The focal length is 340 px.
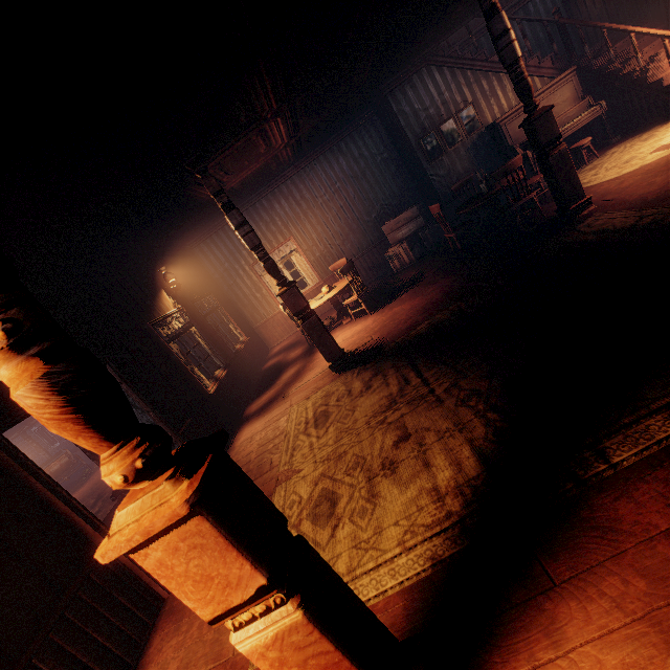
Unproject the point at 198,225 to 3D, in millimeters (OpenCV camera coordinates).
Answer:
(-3536, -2832, 8672)

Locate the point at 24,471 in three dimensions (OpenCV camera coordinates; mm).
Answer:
(-2673, 1176, 2885)

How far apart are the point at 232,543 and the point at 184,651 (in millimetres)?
2635

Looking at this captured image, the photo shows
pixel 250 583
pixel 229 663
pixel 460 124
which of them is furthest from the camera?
pixel 460 124

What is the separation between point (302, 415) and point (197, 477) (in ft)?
13.5

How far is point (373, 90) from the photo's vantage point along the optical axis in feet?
25.2

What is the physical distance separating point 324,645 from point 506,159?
978 cm

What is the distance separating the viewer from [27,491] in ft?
9.50

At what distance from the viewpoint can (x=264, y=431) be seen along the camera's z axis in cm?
542

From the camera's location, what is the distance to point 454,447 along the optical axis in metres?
2.73

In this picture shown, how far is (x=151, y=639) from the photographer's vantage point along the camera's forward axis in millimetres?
2996

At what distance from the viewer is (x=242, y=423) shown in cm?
638

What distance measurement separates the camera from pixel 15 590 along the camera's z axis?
2473 mm

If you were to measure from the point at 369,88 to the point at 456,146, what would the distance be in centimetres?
255

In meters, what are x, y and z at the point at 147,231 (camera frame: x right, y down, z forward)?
(-3.70, -2.03, 6.59)

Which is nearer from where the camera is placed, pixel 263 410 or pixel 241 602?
pixel 241 602

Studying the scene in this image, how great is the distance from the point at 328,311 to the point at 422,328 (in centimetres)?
554

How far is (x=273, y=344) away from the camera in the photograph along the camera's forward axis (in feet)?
35.3

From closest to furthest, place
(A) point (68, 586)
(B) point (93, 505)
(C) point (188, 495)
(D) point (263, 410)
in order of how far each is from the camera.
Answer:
1. (C) point (188, 495)
2. (A) point (68, 586)
3. (D) point (263, 410)
4. (B) point (93, 505)

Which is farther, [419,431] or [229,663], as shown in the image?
[419,431]

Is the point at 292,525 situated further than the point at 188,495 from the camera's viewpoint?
Yes

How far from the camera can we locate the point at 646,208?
417 centimetres

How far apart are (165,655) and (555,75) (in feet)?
39.7
